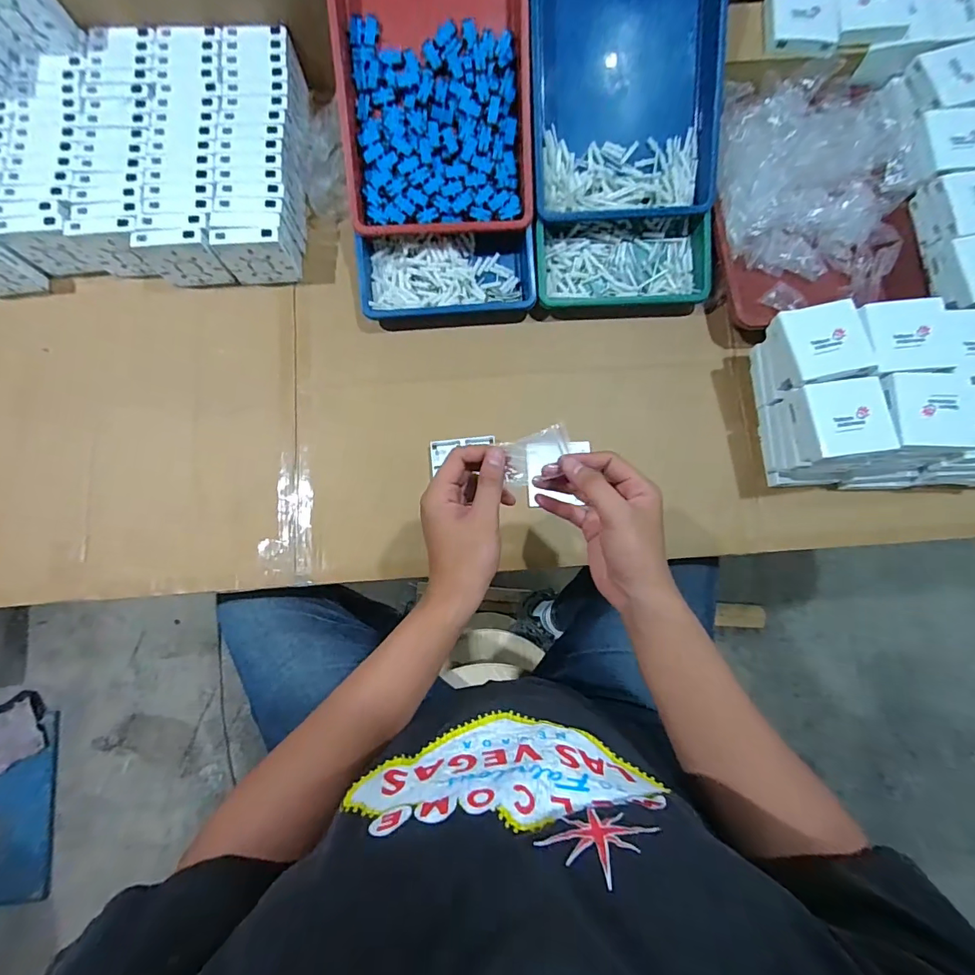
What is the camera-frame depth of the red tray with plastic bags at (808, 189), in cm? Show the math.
Opposite edges: (759, 86), (759, 333)
True size parallel to the image plane ≈ 33.2 cm
Size in the image = 333 - 86 = 247 px
Focal length ≈ 460 px
Depth = focal length · true size / size in the image = 460 · 33.2 / 247 = 61.8 cm
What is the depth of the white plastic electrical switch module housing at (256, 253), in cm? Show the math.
Opposite edges: (214, 253), (302, 253)
True size parallel to the image plane ≈ 11.7 cm
Size in the image = 302 - 214 = 88 px
Depth = focal length · true size / size in the image = 460 · 11.7 / 88 = 61.2 cm
